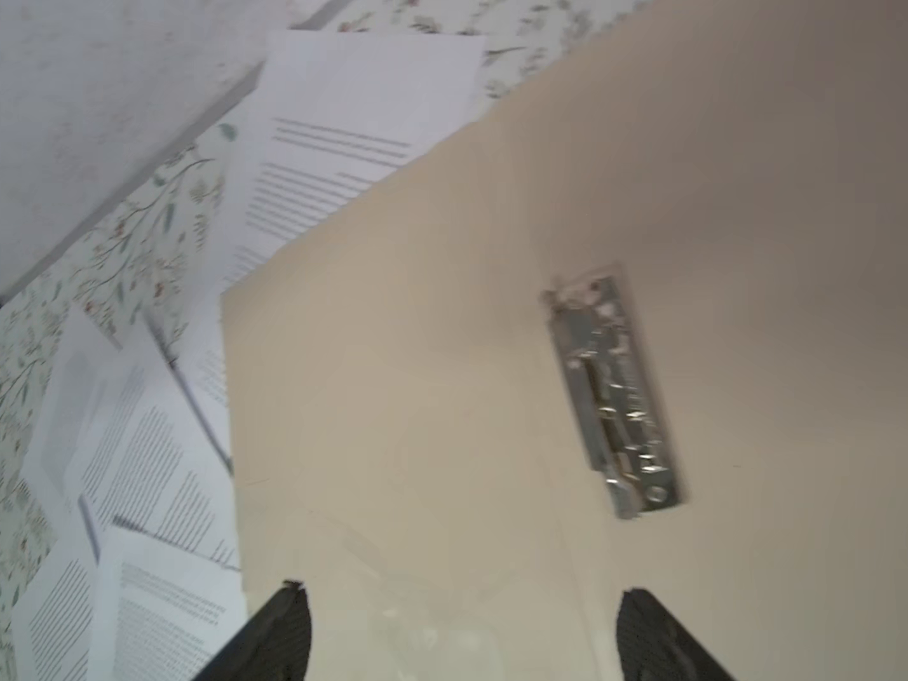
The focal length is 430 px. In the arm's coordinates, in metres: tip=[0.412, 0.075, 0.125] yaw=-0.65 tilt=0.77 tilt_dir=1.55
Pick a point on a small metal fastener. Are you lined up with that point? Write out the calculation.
Small metal fastener: pixel (616, 396)
Going straight down, the gripper lands at: (584, 521)
Error right in the picture ~ 0.016 m
Error up in the picture ~ 0.052 m
Picture right, in the arm's axes = (cos(yaw), sin(yaw)) = (cos(-0.65), sin(-0.65)) = (0.796, -0.605)
Picture up, in the arm's axes = (-sin(yaw), cos(yaw)) = (0.605, 0.796)
Move = error right * picture right + error up * picture up = 0.016 * (0.796, -0.605) + 0.052 * (0.605, 0.796) = (0.044, 0.032) m
New position = tip + move = (0.412, 0.075) + (0.044, 0.032) = (0.456, 0.107) m
Length of the move = sqrt(0.044**2 + 0.032**2) = 0.054 m
Lined up (within 0.02 m)? 0.054 >= 0.02, so no
